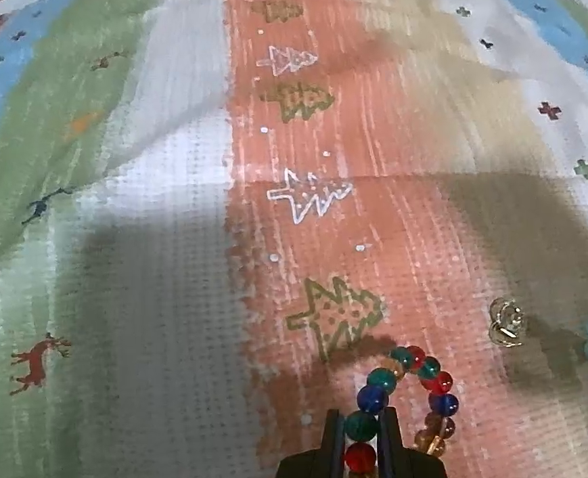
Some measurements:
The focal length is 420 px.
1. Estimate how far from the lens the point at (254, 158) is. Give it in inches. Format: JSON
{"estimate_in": 8.7}
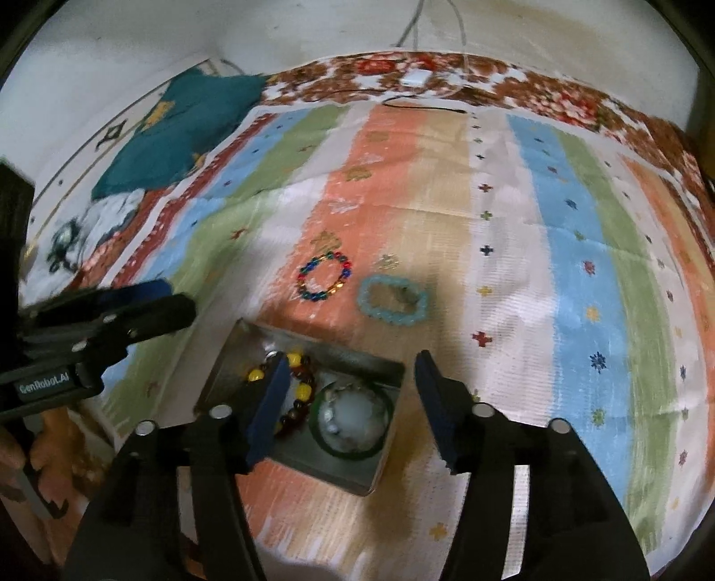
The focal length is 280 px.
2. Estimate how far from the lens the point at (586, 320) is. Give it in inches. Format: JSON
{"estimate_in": 8.6}
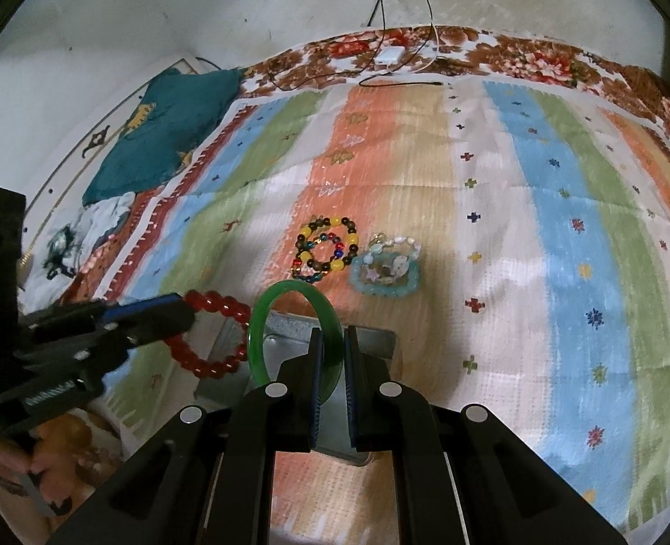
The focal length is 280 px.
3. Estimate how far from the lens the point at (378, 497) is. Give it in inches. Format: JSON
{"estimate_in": 6.2}
